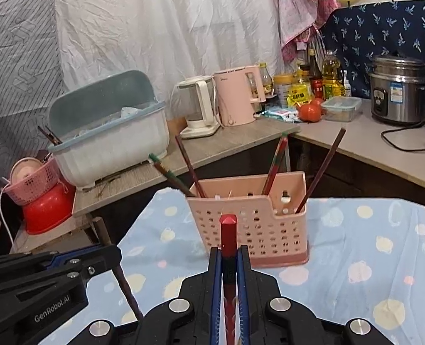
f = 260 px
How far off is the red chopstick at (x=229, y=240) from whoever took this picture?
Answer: About 0.109 m.
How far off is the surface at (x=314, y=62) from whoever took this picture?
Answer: About 1.129 m.
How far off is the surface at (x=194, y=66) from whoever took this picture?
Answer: About 1.069 m.
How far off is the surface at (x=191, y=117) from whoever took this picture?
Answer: About 1.049 m.
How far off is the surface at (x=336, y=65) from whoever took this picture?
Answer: About 1.014 m.
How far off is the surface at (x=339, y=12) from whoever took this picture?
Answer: About 1.054 m.
